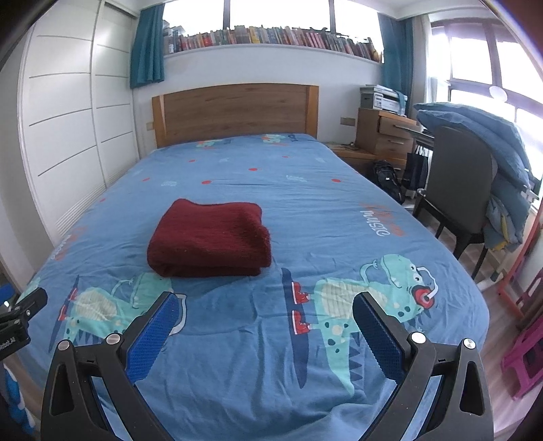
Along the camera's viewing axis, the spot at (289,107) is 1687 mm out.
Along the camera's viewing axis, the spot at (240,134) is 1778 mm out.
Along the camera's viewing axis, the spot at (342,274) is 410 mm out.
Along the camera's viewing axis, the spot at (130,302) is 341 mm out.
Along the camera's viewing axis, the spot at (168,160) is 1183 mm out.
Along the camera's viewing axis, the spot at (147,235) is 519 mm out.
